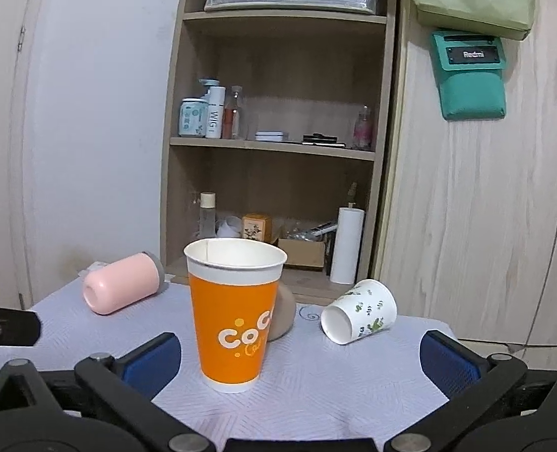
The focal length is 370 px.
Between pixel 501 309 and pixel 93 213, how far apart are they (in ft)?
4.434

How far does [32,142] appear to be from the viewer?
4.215 ft

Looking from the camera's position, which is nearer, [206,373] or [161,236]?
[206,373]

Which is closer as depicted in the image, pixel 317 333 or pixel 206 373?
pixel 206 373

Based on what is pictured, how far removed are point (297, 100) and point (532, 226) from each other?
0.695m

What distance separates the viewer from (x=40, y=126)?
4.171 feet

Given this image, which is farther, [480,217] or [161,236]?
[161,236]

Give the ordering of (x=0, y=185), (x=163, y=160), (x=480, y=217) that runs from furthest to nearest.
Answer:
(x=0, y=185), (x=163, y=160), (x=480, y=217)

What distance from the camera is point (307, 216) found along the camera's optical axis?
1.082 metres

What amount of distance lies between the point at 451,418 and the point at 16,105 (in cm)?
164.3

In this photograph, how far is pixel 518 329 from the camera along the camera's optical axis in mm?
690

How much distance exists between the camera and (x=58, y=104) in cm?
124.3

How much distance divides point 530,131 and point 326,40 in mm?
542

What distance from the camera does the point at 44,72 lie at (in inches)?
48.17

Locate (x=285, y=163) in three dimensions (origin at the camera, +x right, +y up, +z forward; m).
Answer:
(0.018, 0.178, 1.065)

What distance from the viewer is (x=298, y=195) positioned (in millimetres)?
1077

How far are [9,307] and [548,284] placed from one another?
1.843m

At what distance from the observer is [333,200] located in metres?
1.059

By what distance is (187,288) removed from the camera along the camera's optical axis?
56.5 cm

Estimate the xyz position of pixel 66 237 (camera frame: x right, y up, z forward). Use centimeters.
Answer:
(-85.9, -3.2, 134.9)

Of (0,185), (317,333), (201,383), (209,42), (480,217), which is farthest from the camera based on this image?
(0,185)

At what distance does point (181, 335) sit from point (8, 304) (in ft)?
4.367

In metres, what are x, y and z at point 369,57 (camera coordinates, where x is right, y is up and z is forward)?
(0.245, 0.471, 0.951)
